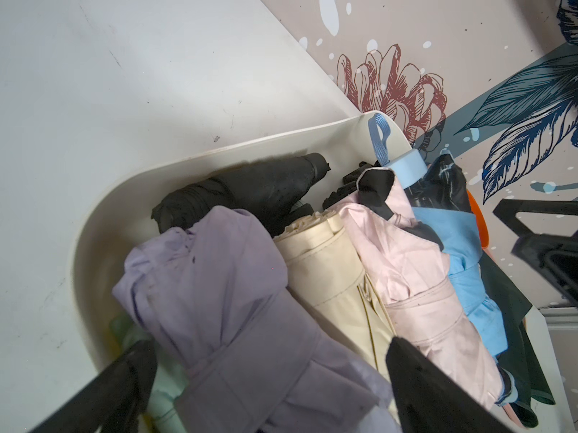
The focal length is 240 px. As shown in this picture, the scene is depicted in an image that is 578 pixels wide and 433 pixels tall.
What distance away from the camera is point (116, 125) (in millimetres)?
187

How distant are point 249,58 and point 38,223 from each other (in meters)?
0.286

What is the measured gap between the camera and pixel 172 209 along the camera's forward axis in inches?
5.44

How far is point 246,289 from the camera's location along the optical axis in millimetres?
101

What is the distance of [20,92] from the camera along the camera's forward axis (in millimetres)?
155

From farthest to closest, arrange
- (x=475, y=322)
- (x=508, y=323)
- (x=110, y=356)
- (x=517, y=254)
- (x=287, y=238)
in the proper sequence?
(x=508, y=323), (x=475, y=322), (x=517, y=254), (x=287, y=238), (x=110, y=356)

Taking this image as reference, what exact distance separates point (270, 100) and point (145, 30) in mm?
149

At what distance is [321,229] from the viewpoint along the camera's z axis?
145 millimetres

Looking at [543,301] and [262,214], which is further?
[543,301]

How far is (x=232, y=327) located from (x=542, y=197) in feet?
2.350

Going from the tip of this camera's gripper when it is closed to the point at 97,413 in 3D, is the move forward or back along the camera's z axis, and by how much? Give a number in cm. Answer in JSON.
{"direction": "back", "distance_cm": 3.3}

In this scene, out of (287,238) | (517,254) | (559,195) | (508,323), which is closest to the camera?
(287,238)

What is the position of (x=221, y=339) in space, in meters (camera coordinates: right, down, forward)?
(-0.028, 0.047, 0.099)

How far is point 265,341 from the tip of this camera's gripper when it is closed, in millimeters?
8

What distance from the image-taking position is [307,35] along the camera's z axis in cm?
43.5

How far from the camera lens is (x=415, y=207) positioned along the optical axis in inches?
8.35

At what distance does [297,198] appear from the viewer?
0.214 metres

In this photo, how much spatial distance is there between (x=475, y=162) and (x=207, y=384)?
62.2 cm

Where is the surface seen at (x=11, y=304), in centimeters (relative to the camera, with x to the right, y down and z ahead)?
(-15.3, 4.5, 12.4)

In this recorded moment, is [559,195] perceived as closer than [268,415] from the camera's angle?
No

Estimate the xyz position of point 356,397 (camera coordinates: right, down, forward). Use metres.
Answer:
(0.027, 0.069, 0.103)

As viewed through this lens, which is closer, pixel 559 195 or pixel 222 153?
pixel 222 153

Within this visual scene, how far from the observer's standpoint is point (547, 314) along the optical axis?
74.5 centimetres

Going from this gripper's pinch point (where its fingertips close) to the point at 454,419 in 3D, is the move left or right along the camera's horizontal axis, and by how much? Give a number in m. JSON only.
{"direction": "right", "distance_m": 0.049}

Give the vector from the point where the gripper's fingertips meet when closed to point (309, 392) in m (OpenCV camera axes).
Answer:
(0.015, 0.019, 0.006)

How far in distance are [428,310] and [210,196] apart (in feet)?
0.549

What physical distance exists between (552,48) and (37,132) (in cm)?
62.6
